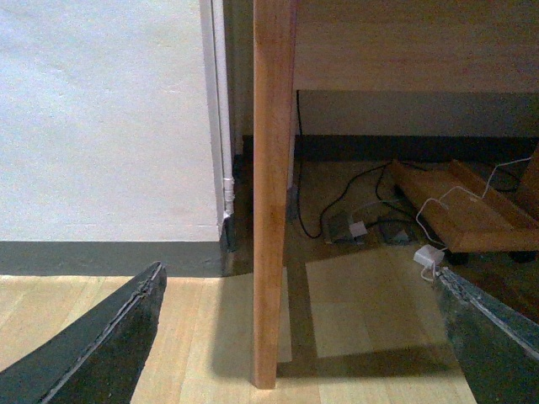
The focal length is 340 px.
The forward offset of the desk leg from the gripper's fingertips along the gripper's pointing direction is 23.7 cm.
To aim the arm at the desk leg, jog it 0.4 cm left and 6.9 cm up.
